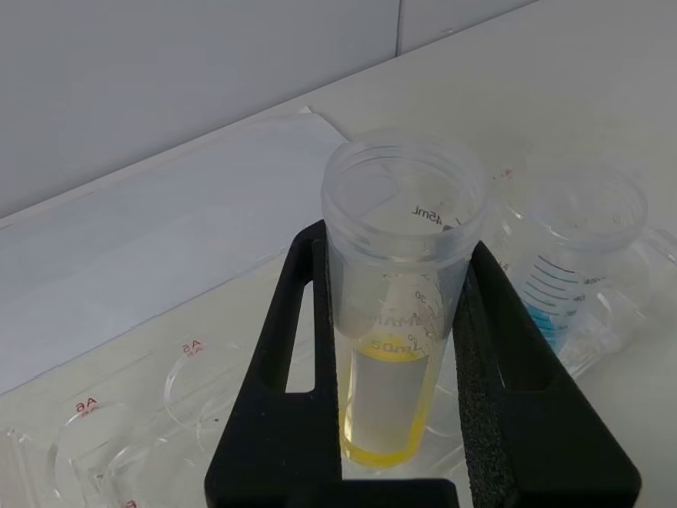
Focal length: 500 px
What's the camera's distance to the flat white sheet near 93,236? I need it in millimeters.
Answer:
The camera is 296 mm from the flat white sheet near 93,236.
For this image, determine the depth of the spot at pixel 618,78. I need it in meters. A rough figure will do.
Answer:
0.39 m.
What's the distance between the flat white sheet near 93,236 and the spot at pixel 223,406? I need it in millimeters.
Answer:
137 mm or so.
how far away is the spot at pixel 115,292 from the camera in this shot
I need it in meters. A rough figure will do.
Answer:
Roughly 0.27 m from the viewpoint.
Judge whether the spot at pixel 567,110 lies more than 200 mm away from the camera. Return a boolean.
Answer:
True
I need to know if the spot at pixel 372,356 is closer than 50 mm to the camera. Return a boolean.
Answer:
False
